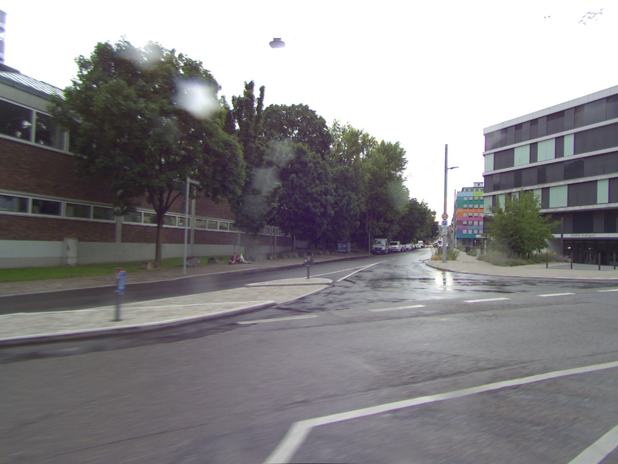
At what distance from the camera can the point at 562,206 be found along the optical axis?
53462 mm

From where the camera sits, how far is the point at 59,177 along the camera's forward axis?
19.8 metres

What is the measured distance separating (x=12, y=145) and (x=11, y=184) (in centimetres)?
171

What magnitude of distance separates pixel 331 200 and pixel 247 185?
1685 centimetres

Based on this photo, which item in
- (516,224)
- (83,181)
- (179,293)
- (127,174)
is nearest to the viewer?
(179,293)

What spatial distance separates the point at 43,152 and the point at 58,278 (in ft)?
28.3

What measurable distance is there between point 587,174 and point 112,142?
185ft

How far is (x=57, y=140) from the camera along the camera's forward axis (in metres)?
19.8

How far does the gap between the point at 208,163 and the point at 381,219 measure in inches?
2069

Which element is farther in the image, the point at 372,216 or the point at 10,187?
the point at 372,216

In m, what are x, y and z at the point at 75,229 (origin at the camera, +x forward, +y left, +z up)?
(20.74, 12.64, 0.15)

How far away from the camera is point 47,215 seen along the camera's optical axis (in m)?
19.3

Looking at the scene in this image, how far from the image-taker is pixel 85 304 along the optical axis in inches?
359

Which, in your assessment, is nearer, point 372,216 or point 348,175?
point 348,175

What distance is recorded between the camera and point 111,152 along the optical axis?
19.4 m

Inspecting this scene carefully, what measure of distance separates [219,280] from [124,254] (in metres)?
12.5

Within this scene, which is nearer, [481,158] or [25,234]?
[25,234]

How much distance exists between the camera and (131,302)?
9.21 meters

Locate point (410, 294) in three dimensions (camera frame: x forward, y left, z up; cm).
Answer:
(1068, -286, -169)

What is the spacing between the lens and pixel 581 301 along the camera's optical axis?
934cm

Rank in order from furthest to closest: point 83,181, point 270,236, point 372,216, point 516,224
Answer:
point 372,216 > point 270,236 > point 516,224 > point 83,181

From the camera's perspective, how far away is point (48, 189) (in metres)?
19.3

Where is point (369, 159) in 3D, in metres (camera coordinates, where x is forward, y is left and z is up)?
(59.52, -9.43, 10.85)
